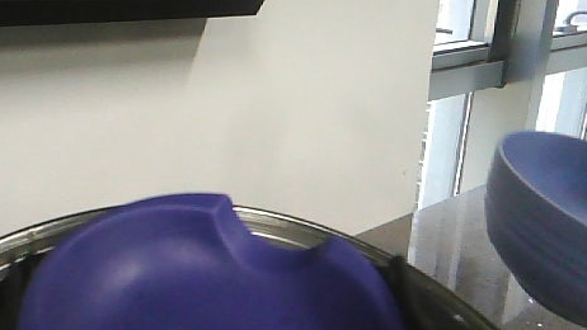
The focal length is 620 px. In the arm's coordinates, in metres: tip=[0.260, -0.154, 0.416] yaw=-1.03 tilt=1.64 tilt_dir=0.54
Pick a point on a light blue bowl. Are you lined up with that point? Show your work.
Light blue bowl: at (566, 236)
Spot straight below the gripper: (210, 303)
Offset right in the picture: about 0.180 m
Offset up in the picture: about 0.182 m
Picture right, in the arm's axes = (cos(yaw), sin(yaw)) = (cos(-1.03), sin(-1.03)) = (0.515, -0.857)
Picture up, in the arm's axes = (-sin(yaw), cos(yaw)) = (0.857, 0.515)
Move = offset right * picture right + offset up * picture up = 0.180 * (0.515, -0.857) + 0.182 * (0.857, 0.515) = (0.249, -0.061) m
New position = tip + move = (0.260, -0.154) + (0.249, -0.061) = (0.509, -0.215) m
Length of the move = sqrt(0.249^2 + (-0.061)^2) = 0.256 m
Lined up (within 0.02 m)? 0.256 >= 0.02, so no
